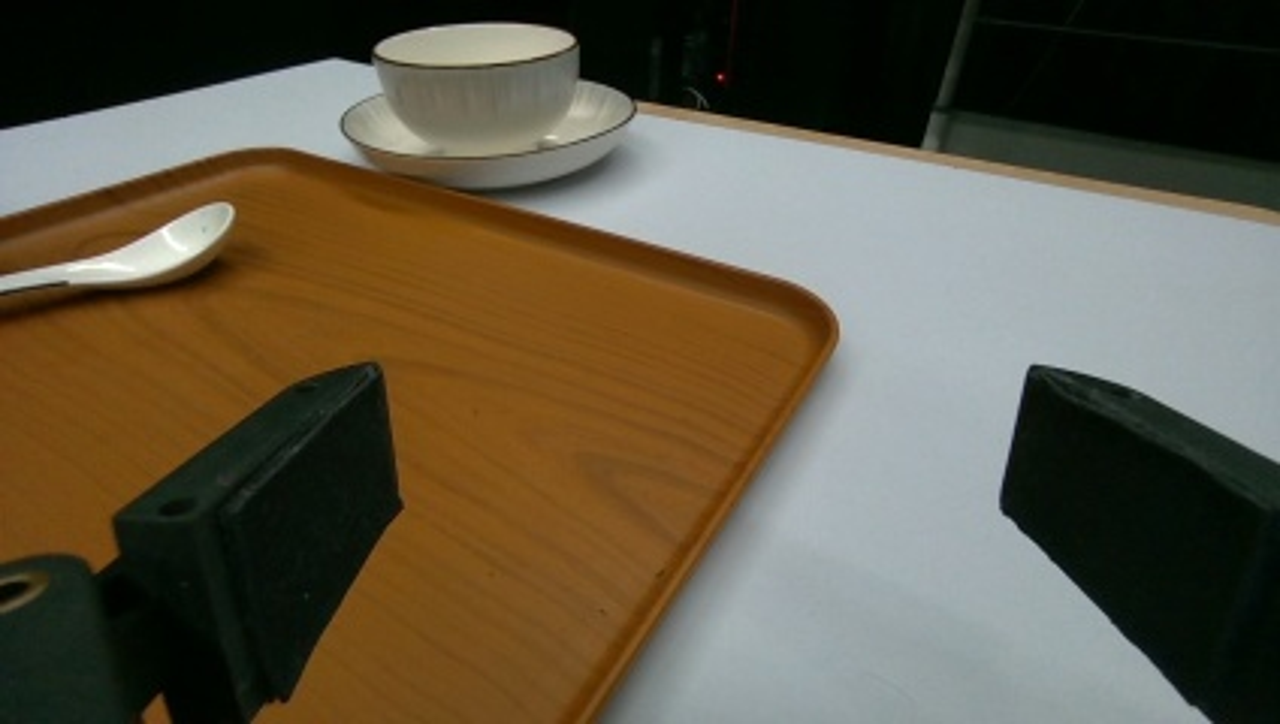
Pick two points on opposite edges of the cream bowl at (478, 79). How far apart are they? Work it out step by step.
Actual span ≈ 10.0 cm
Edge pixels: (384, 88), (575, 88)
Span in the image = 575 - 384 = 191 px
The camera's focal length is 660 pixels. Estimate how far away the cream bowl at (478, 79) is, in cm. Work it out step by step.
Distance from the camera = focal length · actual span / span in the image = 660 · 10.0 / 191 = 34.6 cm
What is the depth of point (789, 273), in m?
0.298
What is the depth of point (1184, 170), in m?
1.408
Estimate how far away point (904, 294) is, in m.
0.284
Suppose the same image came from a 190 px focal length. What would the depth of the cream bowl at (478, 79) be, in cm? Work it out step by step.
Distance from the camera = focal length · actual span / span in the image = 190 · 10.0 / 191 = 9.9 cm
